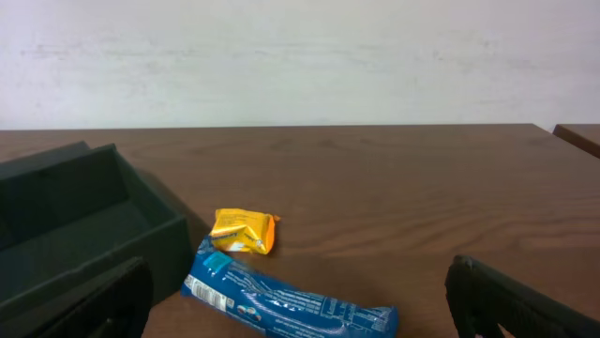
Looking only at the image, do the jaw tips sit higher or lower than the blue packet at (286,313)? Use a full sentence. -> The jaw tips are higher in the image.
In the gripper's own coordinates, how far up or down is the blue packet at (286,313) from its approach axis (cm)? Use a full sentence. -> The gripper's vertical error to the blue packet at (286,313), expressed in its own frame, is 11.8 centimetres down.
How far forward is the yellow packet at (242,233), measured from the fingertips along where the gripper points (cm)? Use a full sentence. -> The axial distance from the jaws to the yellow packet at (242,233) is 18.0 centimetres.
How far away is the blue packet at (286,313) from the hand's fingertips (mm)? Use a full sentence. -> The Euclidean distance from the gripper fingertips to the blue packet at (286,313) is 146 millimetres.
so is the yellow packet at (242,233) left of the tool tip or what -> yes
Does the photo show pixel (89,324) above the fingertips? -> No.
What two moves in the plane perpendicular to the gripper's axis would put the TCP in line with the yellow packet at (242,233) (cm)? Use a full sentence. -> To line the gripper up with the yellow packet at (242,233) in its own frame, it should move 5.7 centimetres to the left and 11.7 centimetres down.
